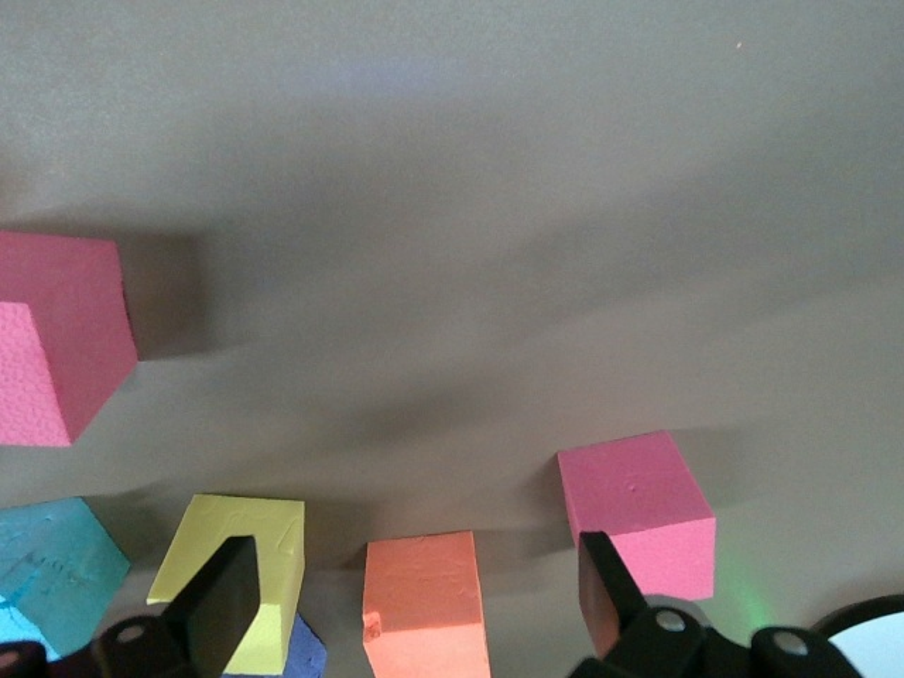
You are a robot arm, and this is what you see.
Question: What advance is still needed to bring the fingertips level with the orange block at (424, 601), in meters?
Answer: About 0.112 meters.

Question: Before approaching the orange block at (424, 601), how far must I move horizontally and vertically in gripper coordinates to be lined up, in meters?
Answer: To line the gripper up with the orange block at (424, 601) in its own frame, it should move 0.004 meters left and 0.090 meters down.

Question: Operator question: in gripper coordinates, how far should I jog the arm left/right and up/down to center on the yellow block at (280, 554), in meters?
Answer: The gripper should go 0.076 meters left and 0.060 meters down.

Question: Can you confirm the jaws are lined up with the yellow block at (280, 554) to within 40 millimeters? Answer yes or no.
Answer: no

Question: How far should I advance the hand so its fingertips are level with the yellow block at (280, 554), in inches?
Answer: Something like 4.1 inches.

